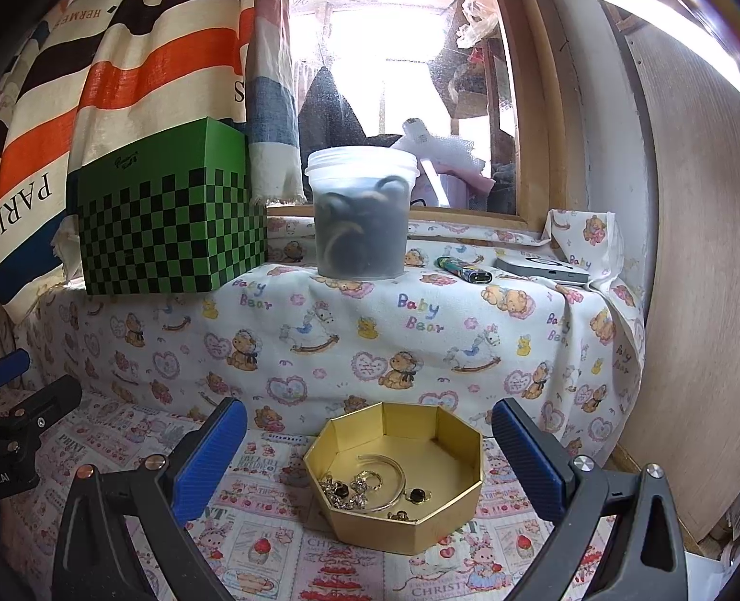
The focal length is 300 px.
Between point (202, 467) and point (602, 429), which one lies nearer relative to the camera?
point (202, 467)

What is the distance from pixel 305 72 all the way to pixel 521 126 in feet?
1.711

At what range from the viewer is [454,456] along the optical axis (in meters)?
0.213

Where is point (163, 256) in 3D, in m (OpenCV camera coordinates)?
(-0.161, -0.036, 0.186)

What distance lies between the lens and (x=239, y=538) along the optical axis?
0.130 metres

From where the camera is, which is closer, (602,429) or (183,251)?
(183,251)

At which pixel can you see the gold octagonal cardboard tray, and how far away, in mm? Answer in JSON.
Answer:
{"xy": [446, 514], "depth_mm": 129}

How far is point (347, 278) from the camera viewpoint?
0.231 m

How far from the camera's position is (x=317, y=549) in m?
0.133

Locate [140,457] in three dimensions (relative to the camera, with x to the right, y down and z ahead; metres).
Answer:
(-0.210, 0.139, 0.177)

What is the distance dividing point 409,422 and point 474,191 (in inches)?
13.64

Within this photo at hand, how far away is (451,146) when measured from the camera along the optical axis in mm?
366

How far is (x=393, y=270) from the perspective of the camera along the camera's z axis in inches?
9.45

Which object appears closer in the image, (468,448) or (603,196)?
(468,448)

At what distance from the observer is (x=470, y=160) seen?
1.214 feet

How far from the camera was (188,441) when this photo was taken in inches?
2.75

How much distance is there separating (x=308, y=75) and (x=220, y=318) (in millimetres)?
640

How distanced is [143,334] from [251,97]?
0.246 m
